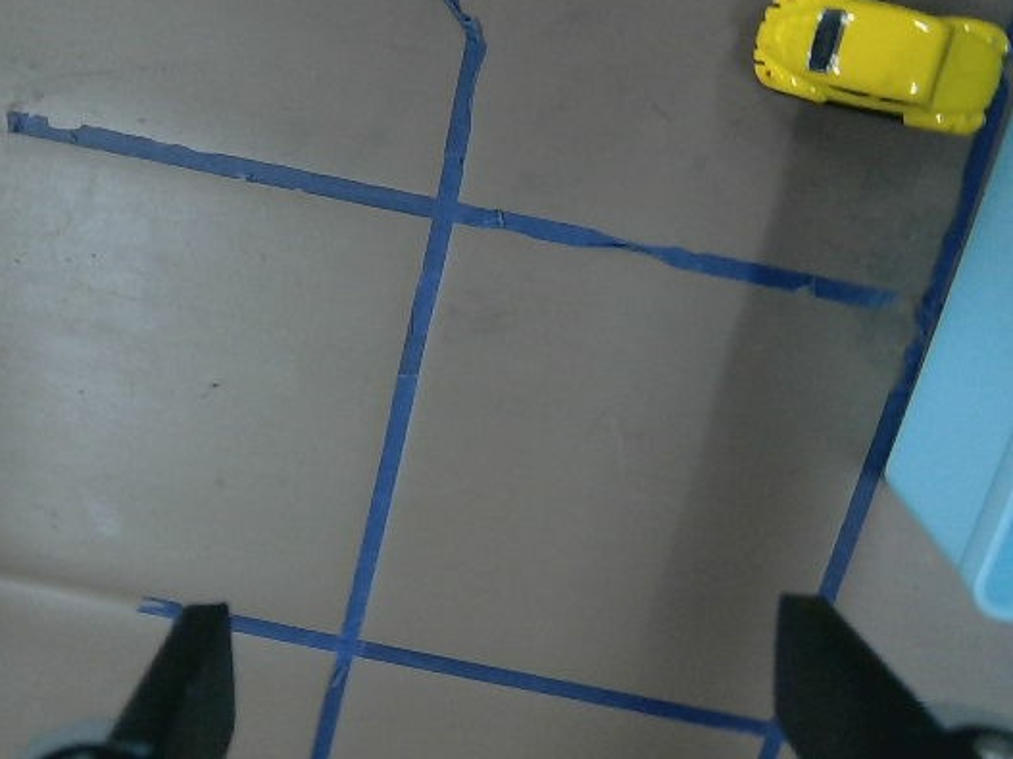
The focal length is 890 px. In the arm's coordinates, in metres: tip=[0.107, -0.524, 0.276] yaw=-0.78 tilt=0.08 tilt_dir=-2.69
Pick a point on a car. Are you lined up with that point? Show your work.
Car: at (833, 47)
Where the gripper would land: (473, 323)
Offset right in the image ≈ 0.151 m
Offset up in the image ≈ 0.125 m
Image right, in the arm's axes = (cos(yaw), sin(yaw)) = (cos(-0.78), sin(-0.78)) = (0.711, -0.703)
Image up, in the arm's axes = (-sin(yaw), cos(yaw)) = (0.703, 0.711)
Move = offset right × image right + offset up × image up = 0.151 × (0.711, -0.703) + 0.125 × (0.703, 0.711) = (0.195, -0.017) m
New position = tip + move = (0.107, -0.524) + (0.195, -0.017) = (0.302, -0.541) m
Length of the move = √(0.195² + (-0.017)²) = 0.196 m
Lined up (within 0.02 m)? 0.196 ≥ 0.02, so no
